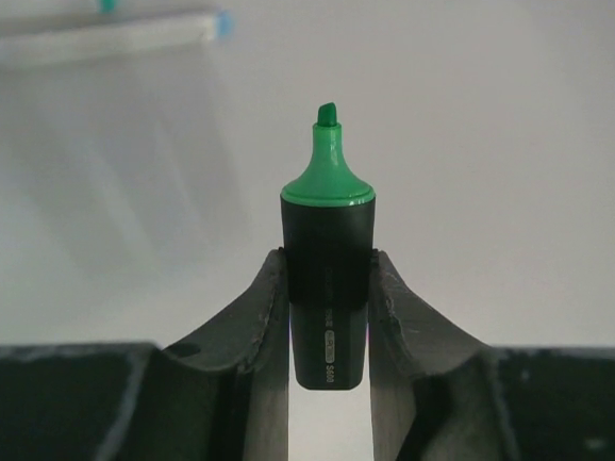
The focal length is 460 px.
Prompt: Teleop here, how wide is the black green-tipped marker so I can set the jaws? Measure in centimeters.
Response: 2.6 centimetres.

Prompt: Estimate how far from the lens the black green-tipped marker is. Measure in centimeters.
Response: 12.6 centimetres.

